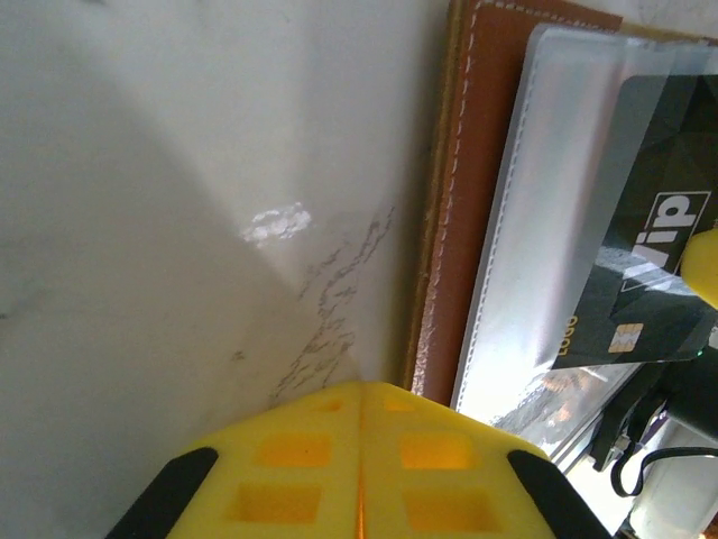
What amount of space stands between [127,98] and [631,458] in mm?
365

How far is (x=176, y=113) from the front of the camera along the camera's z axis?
0.159ft

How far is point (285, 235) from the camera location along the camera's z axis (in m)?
0.064

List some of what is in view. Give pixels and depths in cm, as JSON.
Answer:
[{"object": "dark card", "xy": [651, 258], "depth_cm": 12.3}]

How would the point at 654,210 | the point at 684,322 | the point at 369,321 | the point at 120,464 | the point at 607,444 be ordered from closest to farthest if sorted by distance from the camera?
1. the point at 120,464
2. the point at 369,321
3. the point at 654,210
4. the point at 684,322
5. the point at 607,444

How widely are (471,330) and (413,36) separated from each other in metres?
0.057

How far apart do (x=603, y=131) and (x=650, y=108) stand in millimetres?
17

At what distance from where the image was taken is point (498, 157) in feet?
0.257

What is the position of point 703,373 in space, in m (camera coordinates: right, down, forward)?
(0.242, 0.074, 0.303)

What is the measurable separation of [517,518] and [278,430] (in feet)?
0.122

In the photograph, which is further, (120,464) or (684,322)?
(684,322)

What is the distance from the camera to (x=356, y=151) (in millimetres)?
66

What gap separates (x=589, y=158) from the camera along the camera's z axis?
0.091 m

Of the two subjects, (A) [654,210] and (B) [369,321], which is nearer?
(B) [369,321]

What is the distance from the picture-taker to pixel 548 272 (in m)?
0.101

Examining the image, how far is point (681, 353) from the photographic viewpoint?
0.497 ft

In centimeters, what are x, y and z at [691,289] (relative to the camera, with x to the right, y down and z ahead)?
(9.6, 0.6, 12.4)

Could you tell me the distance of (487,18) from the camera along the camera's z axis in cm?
6.5
